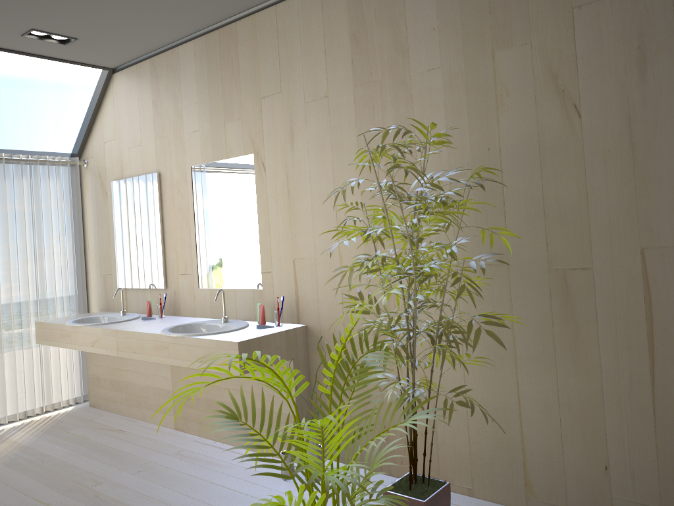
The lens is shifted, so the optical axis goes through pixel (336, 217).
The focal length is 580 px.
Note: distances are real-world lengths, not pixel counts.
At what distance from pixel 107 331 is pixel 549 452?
2.81m

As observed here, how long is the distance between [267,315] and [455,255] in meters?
1.74

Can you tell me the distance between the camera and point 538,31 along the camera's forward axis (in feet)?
8.34

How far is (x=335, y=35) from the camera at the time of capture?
3264 millimetres

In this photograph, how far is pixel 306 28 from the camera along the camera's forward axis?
134 inches

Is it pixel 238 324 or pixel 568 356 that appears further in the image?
pixel 238 324

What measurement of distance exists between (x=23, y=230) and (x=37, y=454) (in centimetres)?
174

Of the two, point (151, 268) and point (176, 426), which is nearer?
point (176, 426)

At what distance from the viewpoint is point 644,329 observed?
2306 millimetres

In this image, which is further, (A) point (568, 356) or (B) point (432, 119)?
(B) point (432, 119)

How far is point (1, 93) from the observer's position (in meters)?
13.5

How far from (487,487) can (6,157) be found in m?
4.14

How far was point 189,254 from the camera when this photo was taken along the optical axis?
13.7 feet

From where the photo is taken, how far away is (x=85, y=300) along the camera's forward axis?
4961 millimetres

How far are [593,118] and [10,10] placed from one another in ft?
10.7

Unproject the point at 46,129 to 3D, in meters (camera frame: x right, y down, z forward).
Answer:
(-6.99, -2.13, 14.01)

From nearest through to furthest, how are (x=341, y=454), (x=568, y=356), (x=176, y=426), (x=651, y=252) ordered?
(x=651, y=252)
(x=568, y=356)
(x=341, y=454)
(x=176, y=426)

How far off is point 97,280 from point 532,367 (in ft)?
12.4

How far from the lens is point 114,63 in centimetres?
459

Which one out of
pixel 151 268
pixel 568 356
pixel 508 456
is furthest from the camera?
pixel 151 268

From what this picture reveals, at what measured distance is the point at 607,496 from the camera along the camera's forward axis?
241 centimetres

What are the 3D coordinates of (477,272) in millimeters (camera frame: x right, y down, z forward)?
(664, 257, 2753)

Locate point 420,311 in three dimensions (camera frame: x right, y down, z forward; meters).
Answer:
(0.33, 0.37, 2.30)
